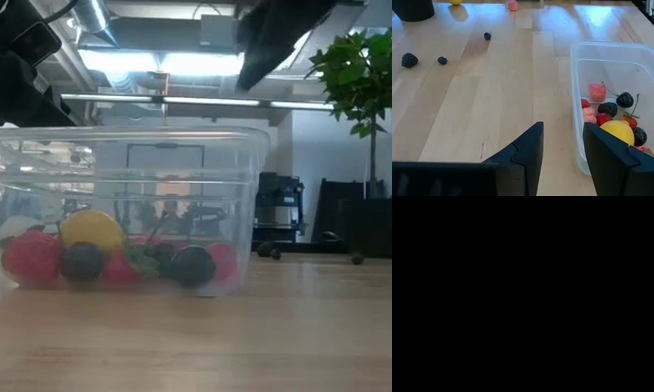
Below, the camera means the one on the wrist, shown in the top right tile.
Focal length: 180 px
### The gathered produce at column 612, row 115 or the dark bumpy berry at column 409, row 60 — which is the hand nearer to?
the gathered produce

